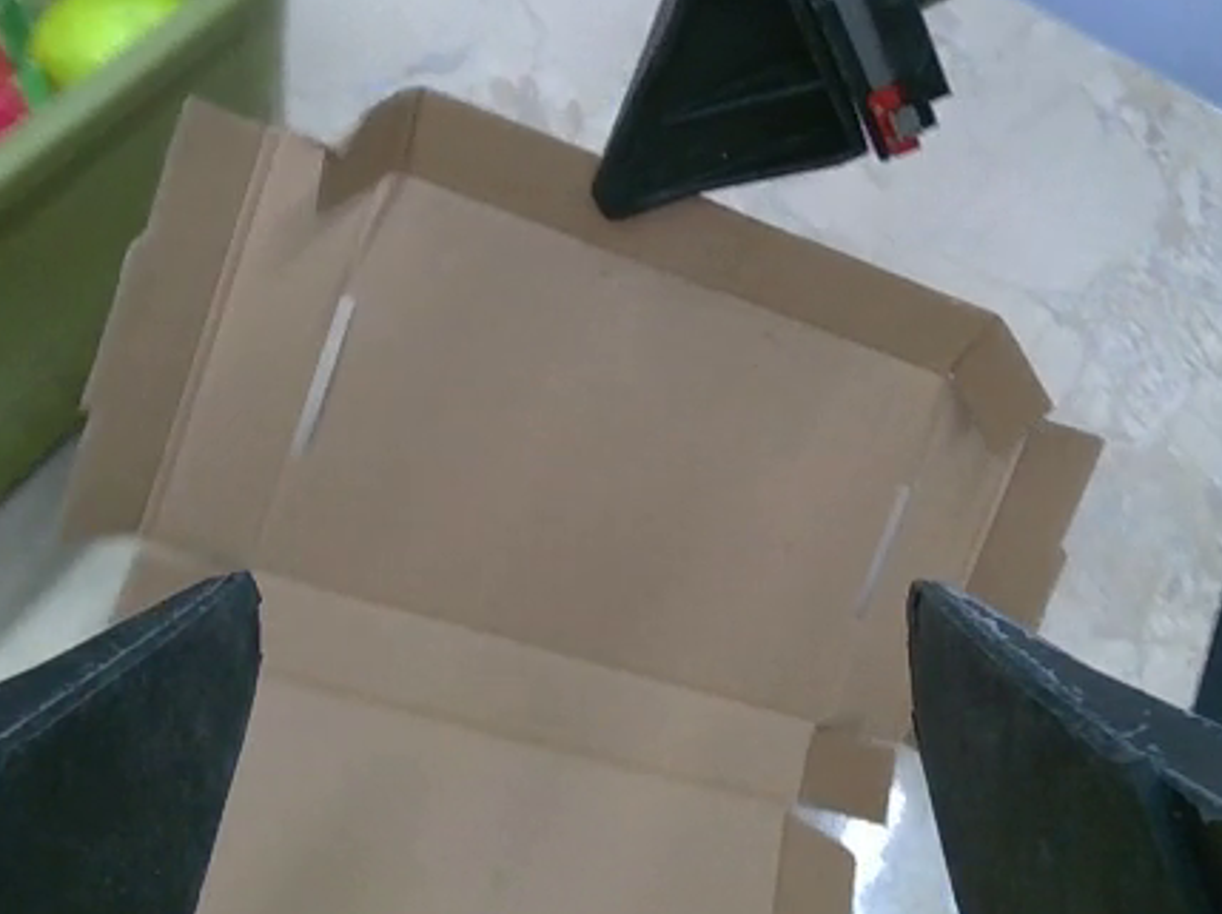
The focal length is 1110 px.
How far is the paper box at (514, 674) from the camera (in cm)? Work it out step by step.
True size ~ 28.7 cm
Edges: (67, 507), (883, 813)
Size in pixels = sqrt((883 - 67)**2 + (813 - 507)**2) = 871 px
Depth = focal length * true size / size in pixels = 1110 * 28.7 / 871 = 36.6 cm
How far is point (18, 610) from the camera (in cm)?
37.8
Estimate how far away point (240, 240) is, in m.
0.307
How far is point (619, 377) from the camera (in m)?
0.343
